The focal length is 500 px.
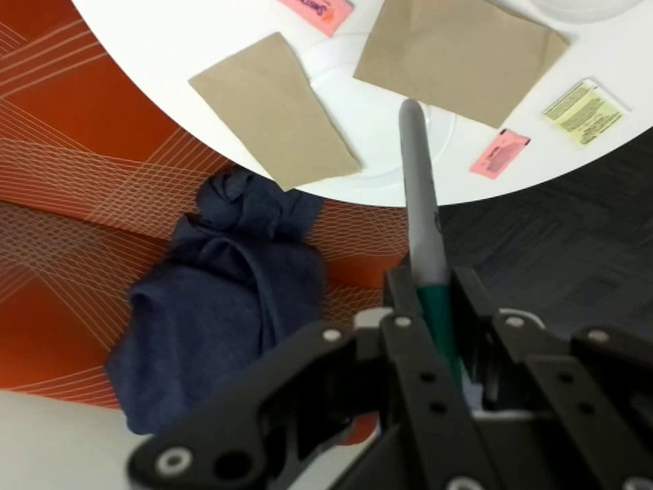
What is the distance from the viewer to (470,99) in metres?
0.479

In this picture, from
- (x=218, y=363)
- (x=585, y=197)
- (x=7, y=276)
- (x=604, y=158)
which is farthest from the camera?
(x=585, y=197)

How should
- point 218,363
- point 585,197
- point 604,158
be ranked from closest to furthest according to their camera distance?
point 218,363
point 604,158
point 585,197

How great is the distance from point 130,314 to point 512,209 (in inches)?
47.48

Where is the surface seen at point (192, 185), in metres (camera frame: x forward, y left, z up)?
(0.959, 0.256, 0.114)

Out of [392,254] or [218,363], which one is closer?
[218,363]

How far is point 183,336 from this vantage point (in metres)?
0.899

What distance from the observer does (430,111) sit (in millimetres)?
492

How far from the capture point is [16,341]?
94.8 centimetres

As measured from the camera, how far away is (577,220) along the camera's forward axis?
165.8 centimetres

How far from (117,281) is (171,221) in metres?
0.163

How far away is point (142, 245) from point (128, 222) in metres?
0.057

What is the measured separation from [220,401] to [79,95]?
86.3 centimetres

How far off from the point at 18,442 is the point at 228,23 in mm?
863

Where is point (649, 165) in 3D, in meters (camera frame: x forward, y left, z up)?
(1.465, -0.960, 0.238)

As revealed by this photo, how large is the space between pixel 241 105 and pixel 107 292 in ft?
2.208

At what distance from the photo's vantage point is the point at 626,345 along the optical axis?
0.114 metres

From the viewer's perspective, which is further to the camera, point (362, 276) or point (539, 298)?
point (539, 298)

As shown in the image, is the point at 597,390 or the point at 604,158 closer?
the point at 597,390

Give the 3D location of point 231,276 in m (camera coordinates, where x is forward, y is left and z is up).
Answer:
(0.955, 0.181, -0.060)

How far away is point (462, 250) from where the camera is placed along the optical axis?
1787mm

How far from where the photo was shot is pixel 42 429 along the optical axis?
928 millimetres

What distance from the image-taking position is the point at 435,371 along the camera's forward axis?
3.89 inches
